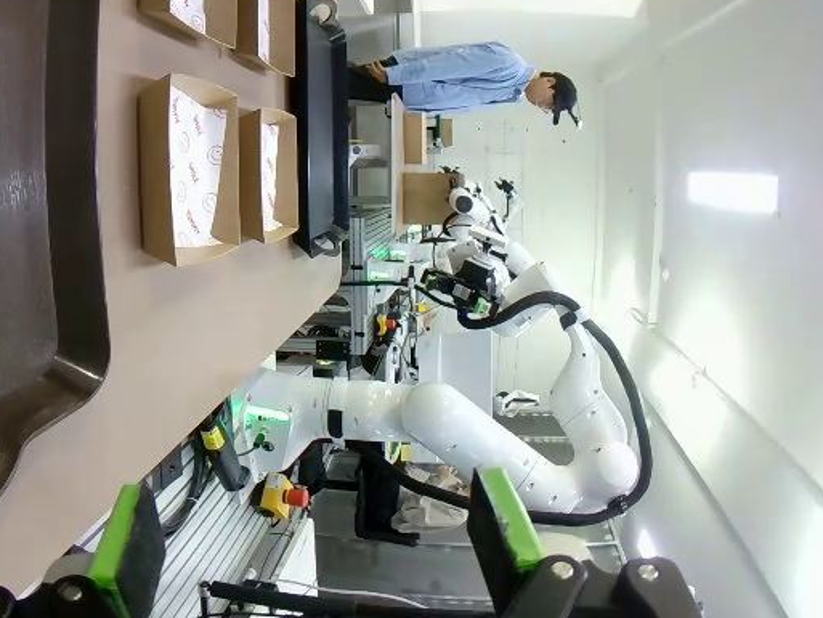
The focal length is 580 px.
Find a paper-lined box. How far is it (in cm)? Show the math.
Location: (190, 217)
Opposite edges: (187, 76), (190, 263)
Apparent size = √((190 − 187)² + (263 − 76)²) = 187 px
Actual size ≈ 15.7 cm
Depth = focal length × actual size ÷ apparent size = 580 × 15.7 ÷ 187 = 48.7 cm
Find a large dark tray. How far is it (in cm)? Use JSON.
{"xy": [318, 92], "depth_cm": 85.6}
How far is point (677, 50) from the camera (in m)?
3.290
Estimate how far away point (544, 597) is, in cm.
8.1
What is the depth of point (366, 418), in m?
1.017
